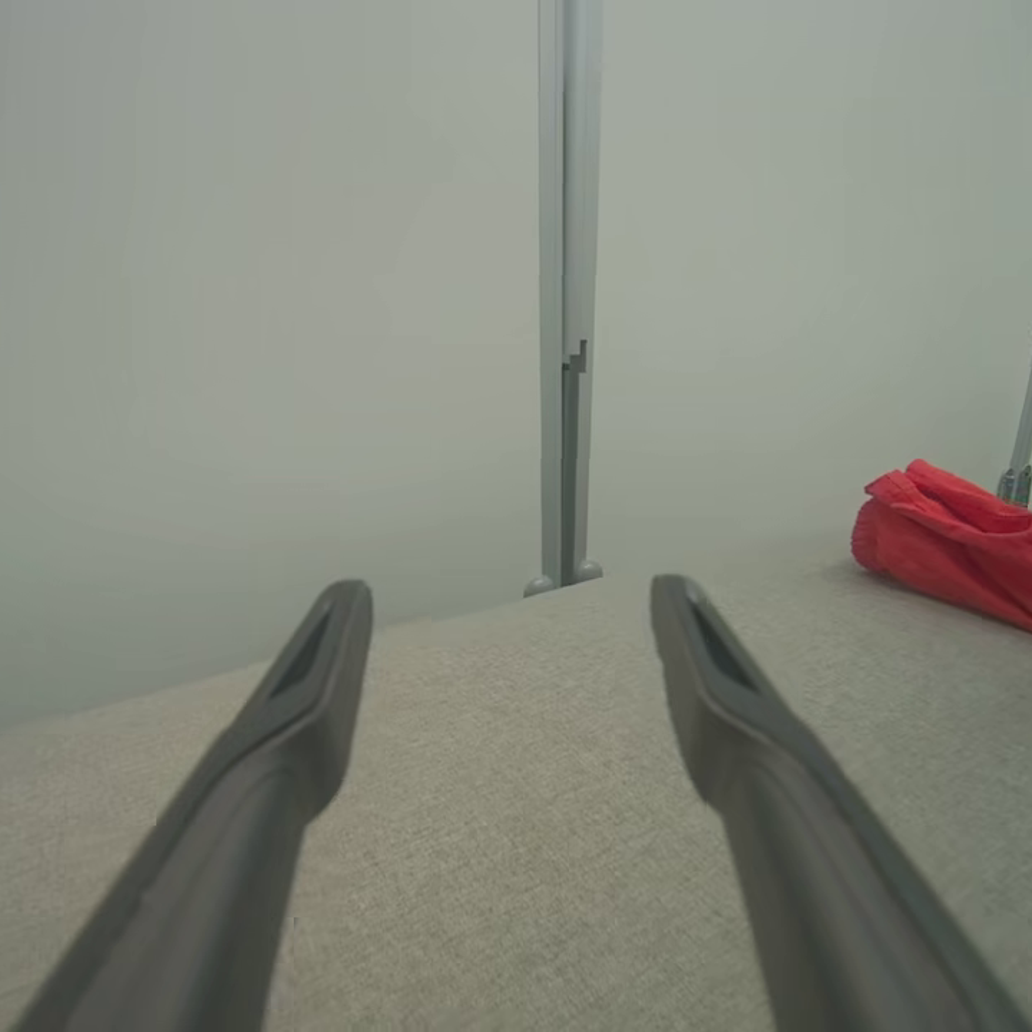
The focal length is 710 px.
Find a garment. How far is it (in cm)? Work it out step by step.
Location: (1004, 559)
Edges: (983, 615), (1030, 510)
Span in pixels = sqrt((1030 - 983)**2 + (615 - 510)**2) = 115 px
True span ~ 6.4 cm
Depth = focal length * true span / span in pixels = 710 * 6.4 / 115 = 39.5 cm
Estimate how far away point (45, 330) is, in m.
0.508
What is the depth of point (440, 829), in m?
0.241
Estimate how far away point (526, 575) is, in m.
0.802
